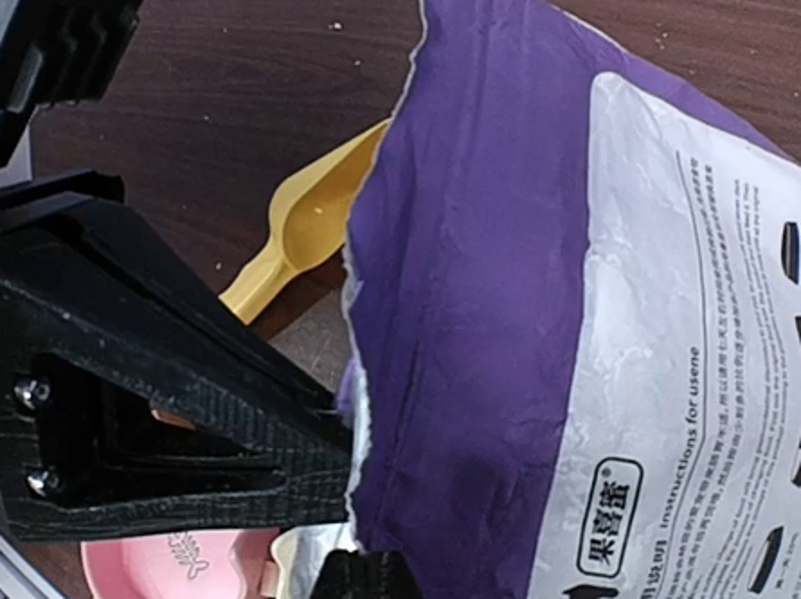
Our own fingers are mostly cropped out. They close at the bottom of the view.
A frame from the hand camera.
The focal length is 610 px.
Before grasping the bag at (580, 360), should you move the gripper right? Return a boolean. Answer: true
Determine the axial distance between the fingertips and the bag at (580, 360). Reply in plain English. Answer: The bag at (580, 360): 1.3 inches.
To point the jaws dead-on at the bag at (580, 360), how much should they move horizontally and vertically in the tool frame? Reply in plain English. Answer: Move the gripper 1.7 inches right and 0.8 inches up.
